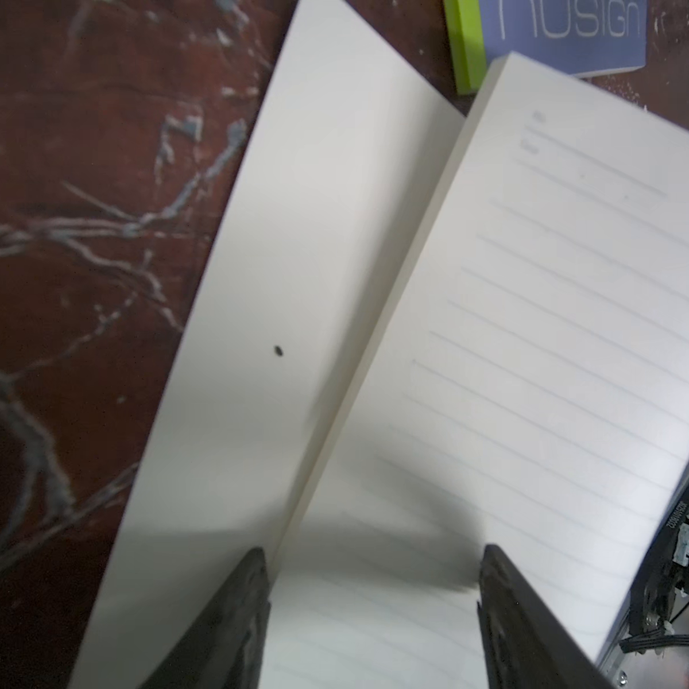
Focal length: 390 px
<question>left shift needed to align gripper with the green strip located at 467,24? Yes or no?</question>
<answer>no</answer>
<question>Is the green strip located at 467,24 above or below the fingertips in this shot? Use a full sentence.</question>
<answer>The green strip located at 467,24 appears above the fingertips in the shot.</answer>
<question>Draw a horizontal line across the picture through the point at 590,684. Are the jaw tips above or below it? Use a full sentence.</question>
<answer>In the picture, the jaw tips are above the point at 590,684.</answer>
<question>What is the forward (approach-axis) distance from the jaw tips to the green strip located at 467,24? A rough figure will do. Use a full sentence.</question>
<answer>The approach-axis offset between the TCP and the green strip located at 467,24 is 0.08 metres.</answer>
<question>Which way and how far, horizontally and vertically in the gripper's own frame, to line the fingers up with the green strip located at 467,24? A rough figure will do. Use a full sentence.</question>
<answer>To line the gripper up with the green strip located at 467,24 in its own frame, it should move 0.03 metres to the right and 0.12 metres up.</answer>
